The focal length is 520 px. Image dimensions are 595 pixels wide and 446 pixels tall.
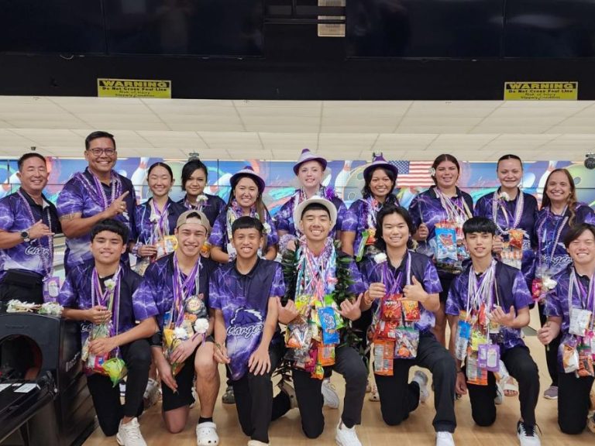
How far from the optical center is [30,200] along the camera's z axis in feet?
8.73

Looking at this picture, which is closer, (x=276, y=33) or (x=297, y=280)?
(x=297, y=280)

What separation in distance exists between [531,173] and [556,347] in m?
8.74

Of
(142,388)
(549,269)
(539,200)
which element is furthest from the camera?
(539,200)

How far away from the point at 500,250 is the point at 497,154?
7.25m

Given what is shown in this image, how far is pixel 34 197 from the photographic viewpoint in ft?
8.78

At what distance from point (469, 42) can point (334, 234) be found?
3.81ft

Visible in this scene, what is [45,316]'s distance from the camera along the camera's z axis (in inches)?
83.7

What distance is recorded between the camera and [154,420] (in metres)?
2.51

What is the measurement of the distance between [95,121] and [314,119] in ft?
8.69

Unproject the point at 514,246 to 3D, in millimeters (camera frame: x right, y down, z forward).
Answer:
(1134, 123, 2673)

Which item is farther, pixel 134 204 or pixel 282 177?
pixel 282 177

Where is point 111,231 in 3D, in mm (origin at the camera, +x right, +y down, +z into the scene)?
(-829, 36, 2367)

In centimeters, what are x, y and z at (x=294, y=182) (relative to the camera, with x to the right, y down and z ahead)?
(-7, -85, 1088)

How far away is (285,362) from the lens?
243cm

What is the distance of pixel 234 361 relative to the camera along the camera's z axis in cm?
225

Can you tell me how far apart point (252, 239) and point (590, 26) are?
6.30 feet

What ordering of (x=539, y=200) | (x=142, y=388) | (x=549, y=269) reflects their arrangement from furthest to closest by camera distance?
(x=539, y=200), (x=549, y=269), (x=142, y=388)

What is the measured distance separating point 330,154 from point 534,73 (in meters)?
6.77

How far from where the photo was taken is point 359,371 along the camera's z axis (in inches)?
87.6

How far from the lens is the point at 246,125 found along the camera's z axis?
6.77 metres

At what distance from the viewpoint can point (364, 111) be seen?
18.4ft
